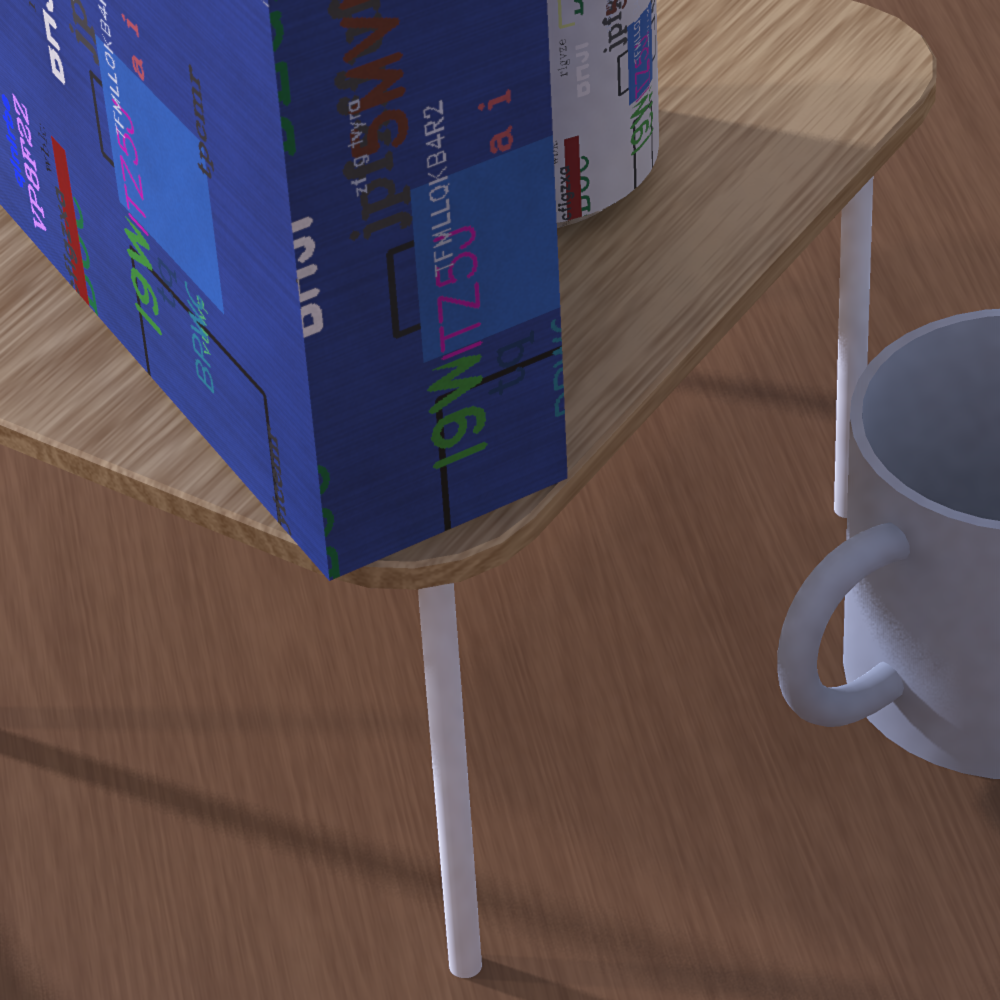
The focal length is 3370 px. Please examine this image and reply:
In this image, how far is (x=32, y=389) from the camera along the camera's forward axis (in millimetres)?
761

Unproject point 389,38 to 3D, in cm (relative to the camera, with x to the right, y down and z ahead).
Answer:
(-2.1, -8.7, 63.4)

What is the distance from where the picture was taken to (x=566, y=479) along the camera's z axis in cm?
73.0

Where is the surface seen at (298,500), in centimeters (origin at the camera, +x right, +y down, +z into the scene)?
(-4.2, 0.0, 70.4)

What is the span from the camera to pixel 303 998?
81.7cm

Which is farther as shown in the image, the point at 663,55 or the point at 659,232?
the point at 663,55

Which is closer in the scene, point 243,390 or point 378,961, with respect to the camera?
point 243,390

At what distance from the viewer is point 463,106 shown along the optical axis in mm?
653

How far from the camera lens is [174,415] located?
0.75 metres

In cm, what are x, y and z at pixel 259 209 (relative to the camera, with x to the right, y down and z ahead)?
(-4.7, -5.7, 65.9)

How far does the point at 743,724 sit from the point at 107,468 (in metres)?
0.22

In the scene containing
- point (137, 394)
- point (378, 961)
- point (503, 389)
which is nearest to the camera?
point (503, 389)

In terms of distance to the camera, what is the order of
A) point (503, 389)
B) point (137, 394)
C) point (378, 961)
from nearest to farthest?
1. point (503, 389)
2. point (137, 394)
3. point (378, 961)

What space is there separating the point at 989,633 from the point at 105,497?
0.27 metres

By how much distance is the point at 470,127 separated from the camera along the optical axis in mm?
657

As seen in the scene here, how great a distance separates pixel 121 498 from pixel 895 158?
0.28 meters

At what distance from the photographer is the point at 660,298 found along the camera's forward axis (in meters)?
0.78

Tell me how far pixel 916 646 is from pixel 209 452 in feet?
0.67

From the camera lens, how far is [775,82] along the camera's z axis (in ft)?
2.76

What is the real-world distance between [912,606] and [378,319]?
21.8 cm

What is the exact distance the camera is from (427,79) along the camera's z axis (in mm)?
644

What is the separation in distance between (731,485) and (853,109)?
0.15 metres

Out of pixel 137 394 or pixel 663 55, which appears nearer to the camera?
pixel 137 394
